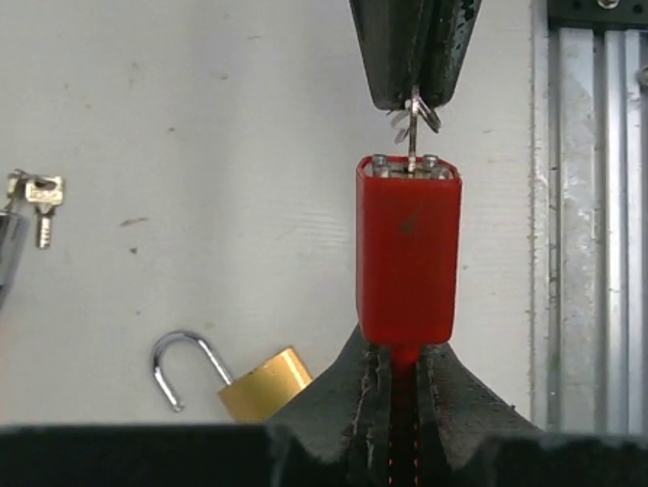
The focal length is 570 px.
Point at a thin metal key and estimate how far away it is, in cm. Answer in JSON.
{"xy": [44, 194], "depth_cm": 31.5}
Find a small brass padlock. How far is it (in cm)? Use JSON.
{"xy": [260, 393], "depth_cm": 31.2}
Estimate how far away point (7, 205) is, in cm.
30.6
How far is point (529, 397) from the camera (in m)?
0.344
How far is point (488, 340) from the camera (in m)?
0.342
